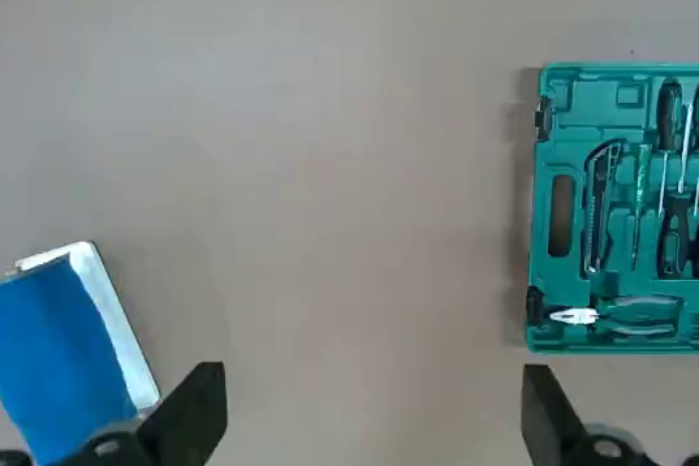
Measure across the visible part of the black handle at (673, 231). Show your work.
Real size ≈ 10.4 cm
Endpoints: (673, 194), (673, 277)
Apparent size = 277 - 194 = 83 px
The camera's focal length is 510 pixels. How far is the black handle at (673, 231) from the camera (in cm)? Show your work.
Depth = focal length × real size / apparent size = 510 × 10.4 / 83 = 63.9 cm
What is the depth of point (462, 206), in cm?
63.3
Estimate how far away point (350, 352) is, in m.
0.674
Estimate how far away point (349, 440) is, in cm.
70.1
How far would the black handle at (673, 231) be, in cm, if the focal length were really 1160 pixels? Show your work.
Depth = focal length × real size / apparent size = 1160 × 10.4 / 83 = 145.3 cm
